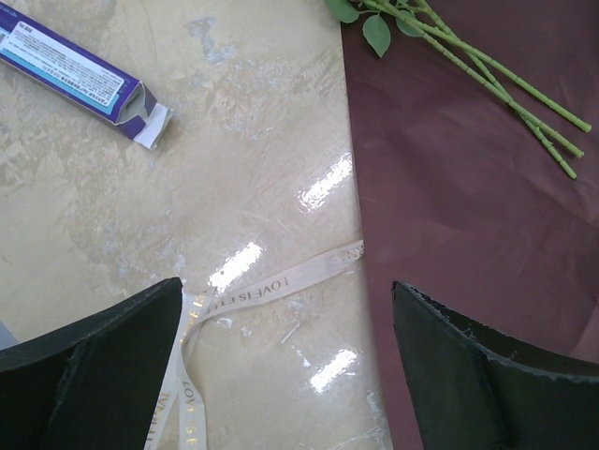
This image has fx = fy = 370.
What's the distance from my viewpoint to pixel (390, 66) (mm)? 369 mm
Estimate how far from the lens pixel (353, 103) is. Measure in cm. 36.8 cm
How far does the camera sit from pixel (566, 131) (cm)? 36.2 cm
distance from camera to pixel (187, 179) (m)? 0.367 m
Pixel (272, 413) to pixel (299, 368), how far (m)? 0.050 m
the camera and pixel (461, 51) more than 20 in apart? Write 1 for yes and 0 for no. 0
